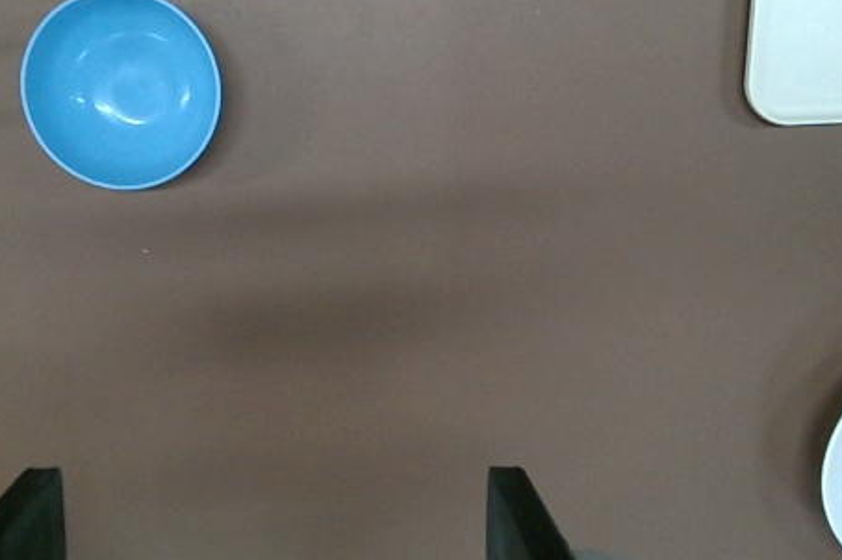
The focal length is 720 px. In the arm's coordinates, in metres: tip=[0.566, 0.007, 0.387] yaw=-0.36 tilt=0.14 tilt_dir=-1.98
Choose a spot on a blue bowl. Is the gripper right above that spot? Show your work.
Blue bowl: pixel (121, 88)
Where the gripper would land: (312, 175)
Error right in the image ≈ -0.137 m
Error up in the image ≈ 0.068 m
Image right, in the arm's axes = (cos(yaw), sin(yaw)) = (cos(-0.36), sin(-0.36)) = (0.936, -0.352)
Image up, in the arm's axes = (-sin(yaw), cos(yaw)) = (0.352, 0.936)
Move = error right * image right + error up * image up = -0.137 * (0.936, -0.352) + 0.068 * (0.352, 0.936) = (-0.104, 0.112) m
Target = tip + move = (0.566, 0.007) + (-0.104, 0.112) = (0.462, 0.119) m
Distance to move = sqrt((-0.104)^2 + 0.112^2) = 0.153 m
Lined up (within 0.02 m)? 0.153 >= 0.02, so no
